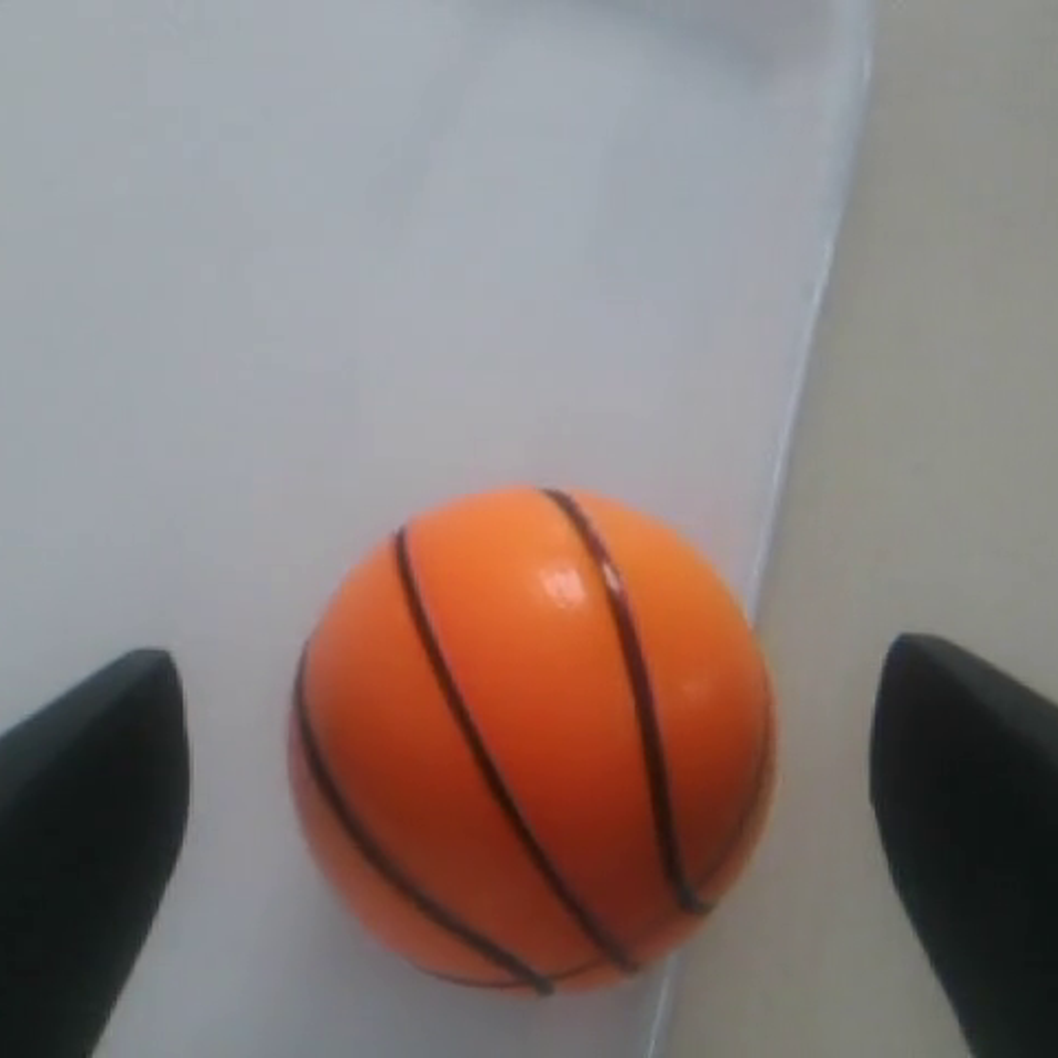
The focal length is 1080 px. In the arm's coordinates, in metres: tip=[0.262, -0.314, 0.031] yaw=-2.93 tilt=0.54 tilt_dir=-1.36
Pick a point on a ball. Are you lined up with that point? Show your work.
Ball: at (530, 739)
Where the gripper would land: (546, 769)
Offset right in the picture ≈ -0.001 m
Offset up in the picture ≈ 0.003 m
Picture right, in the arm's axes = (cos(yaw), sin(yaw)) = (cos(-2.93), sin(-2.93)) = (-0.978, -0.210)
Picture up, in the arm's axes = (-sin(yaw), cos(yaw)) = (0.210, -0.978)
Move = offset right × picture right + offset up × picture up = -0.001 × (-0.978, -0.210) + 0.003 × (0.210, -0.978) = (0.002, -0.003) m
Target = tip + move = (0.262, -0.314) + (0.002, -0.003) = (0.264, -0.317) m
Length of the move = √(0.002² + (-0.003)²) = 0.004 m
Lined up (within 0.02 m)? 0.004 < 0.02, so yes
